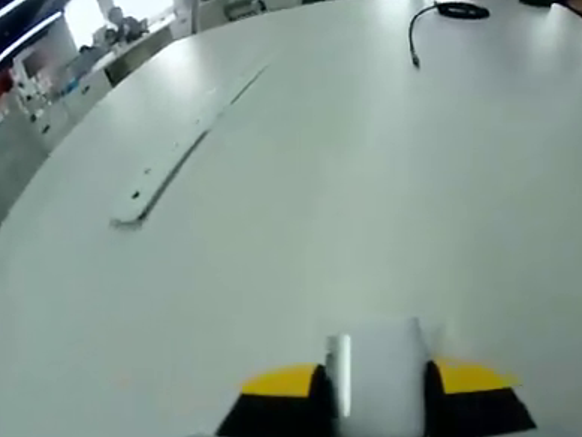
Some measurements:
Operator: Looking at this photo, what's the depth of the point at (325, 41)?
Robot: 43.1 centimetres.
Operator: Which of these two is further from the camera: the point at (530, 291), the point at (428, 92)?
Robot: The point at (428, 92).
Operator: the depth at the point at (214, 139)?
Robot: 30.8 centimetres.
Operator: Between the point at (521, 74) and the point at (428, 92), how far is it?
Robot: 11.7 centimetres.
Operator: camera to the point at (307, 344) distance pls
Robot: 14.4 centimetres.
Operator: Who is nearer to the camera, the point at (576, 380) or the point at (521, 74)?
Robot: The point at (576, 380).
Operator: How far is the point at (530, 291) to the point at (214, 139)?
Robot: 29.5 centimetres.
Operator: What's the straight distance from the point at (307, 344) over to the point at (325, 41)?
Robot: 44.0 centimetres.
